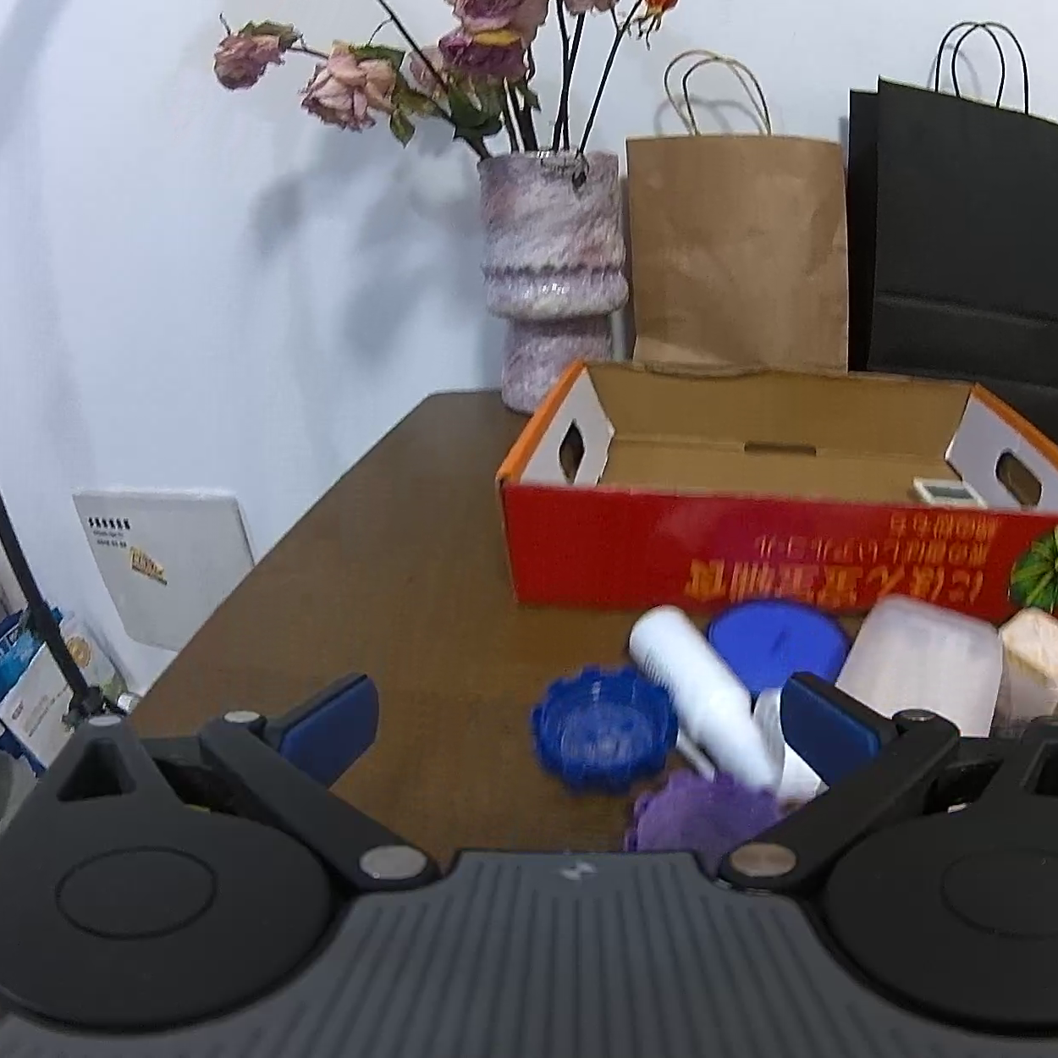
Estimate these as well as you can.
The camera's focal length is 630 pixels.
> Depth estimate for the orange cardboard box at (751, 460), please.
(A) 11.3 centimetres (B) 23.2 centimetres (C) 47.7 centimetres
(C)
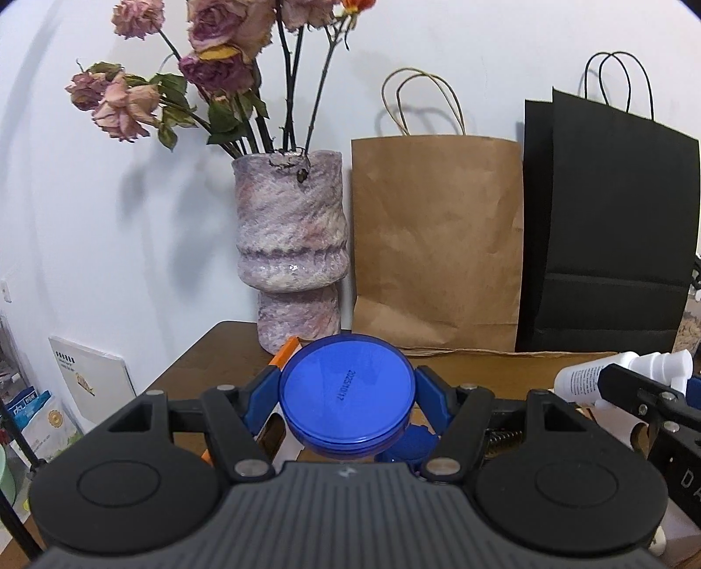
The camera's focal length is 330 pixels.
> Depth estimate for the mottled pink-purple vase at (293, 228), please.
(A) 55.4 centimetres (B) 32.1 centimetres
(B)
